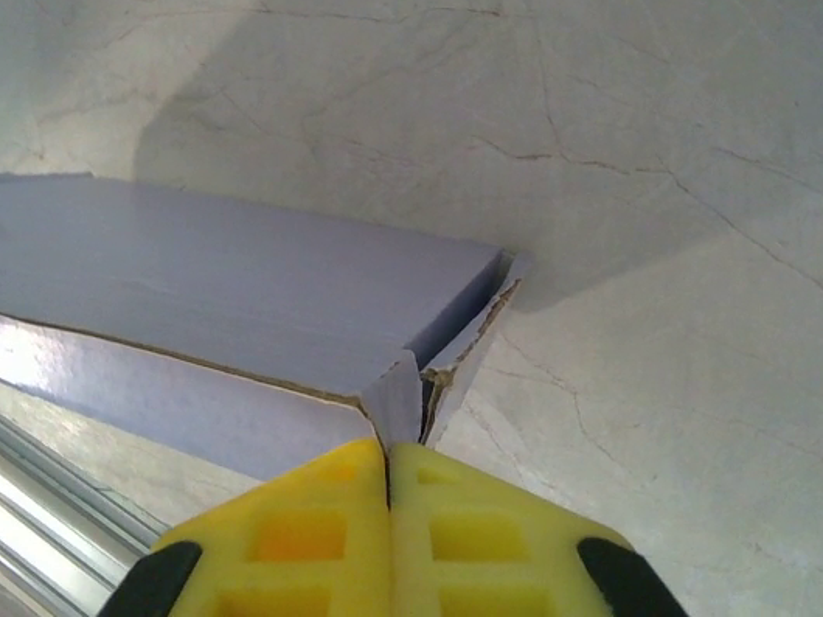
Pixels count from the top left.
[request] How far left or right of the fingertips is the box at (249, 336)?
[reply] left by 2.6 centimetres
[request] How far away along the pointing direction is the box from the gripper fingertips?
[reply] 2.7 centimetres
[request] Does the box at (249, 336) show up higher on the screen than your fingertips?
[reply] yes
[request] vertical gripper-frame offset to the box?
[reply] up by 0.7 centimetres
